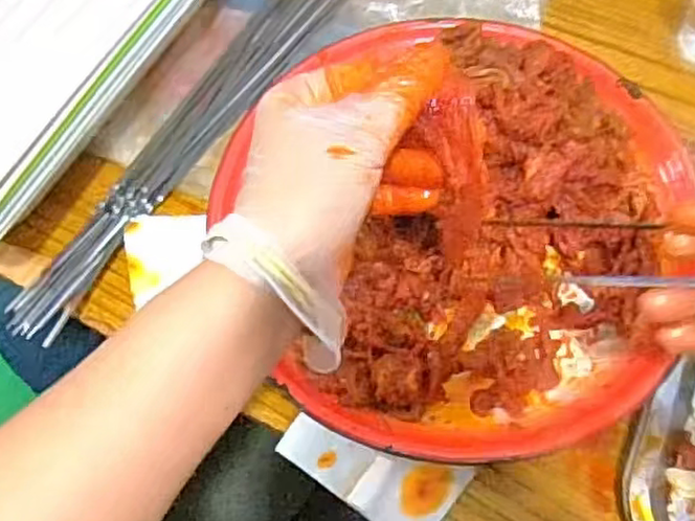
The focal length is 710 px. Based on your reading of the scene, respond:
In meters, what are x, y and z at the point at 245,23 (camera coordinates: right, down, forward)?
(-0.078, -0.182, 0.534)

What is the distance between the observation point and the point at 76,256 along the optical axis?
0.452 m

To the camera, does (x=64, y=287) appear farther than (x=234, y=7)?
No

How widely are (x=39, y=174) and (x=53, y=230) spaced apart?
0.261 feet

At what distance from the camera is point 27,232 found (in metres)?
0.476

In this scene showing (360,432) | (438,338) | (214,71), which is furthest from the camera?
(214,71)

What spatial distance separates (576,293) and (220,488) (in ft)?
2.126

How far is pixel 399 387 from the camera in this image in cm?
38.1

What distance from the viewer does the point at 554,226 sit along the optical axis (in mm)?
418

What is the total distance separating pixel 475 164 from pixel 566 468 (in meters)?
0.189

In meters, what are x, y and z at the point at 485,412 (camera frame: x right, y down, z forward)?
(0.077, 0.085, 0.398)

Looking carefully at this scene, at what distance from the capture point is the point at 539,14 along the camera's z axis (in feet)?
1.660

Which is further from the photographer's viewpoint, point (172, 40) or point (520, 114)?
point (172, 40)

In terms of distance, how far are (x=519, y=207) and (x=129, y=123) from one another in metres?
0.276

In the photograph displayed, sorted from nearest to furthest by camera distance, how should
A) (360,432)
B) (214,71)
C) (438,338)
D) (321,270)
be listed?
(321,270), (360,432), (438,338), (214,71)

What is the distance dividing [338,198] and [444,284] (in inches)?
6.99

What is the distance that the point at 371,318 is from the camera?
40.4 cm

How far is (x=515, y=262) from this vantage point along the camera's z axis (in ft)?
1.347

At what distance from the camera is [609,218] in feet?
1.374

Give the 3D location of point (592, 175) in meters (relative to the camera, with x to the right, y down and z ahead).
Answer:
(0.140, -0.049, 0.404)

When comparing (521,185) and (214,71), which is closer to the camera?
(521,185)

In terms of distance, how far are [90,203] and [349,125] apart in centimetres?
27.8

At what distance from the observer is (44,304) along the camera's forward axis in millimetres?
438
